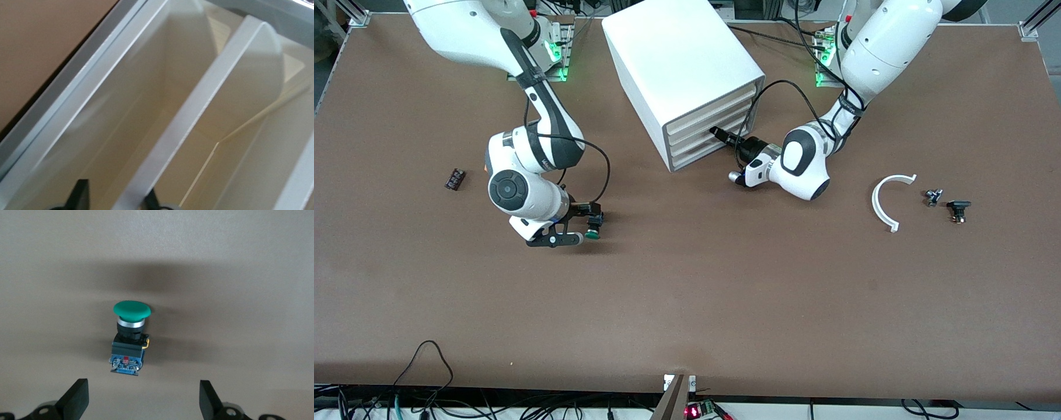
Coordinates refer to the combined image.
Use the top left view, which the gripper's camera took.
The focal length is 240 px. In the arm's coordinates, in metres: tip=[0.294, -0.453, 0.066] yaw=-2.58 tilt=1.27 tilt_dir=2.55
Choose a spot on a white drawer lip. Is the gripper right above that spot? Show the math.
White drawer lip: at (201, 106)
Where the gripper would land: (64, 152)
Offset right in the image ≈ 0.072 m
Offset up in the image ≈ 0.039 m
Image right, in the arm's axes = (cos(yaw), sin(yaw)) = (cos(-2.58), sin(-2.58)) = (-0.846, -0.533)
Image up, in the arm's axes = (-sin(yaw), cos(yaw)) = (0.533, -0.846)
Move = offset right * image right + offset up * image up = 0.072 * (-0.846, -0.533) + 0.039 * (0.533, -0.846) = (-0.040, -0.071) m
Target = tip + move = (0.294, -0.453) + (-0.040, -0.071) = (0.254, -0.524) m
Distance to move = sqrt((-0.040)^2 + (-0.071)^2) = 0.081 m
Lined up (within 0.02 m)? 0.081 >= 0.02, so no
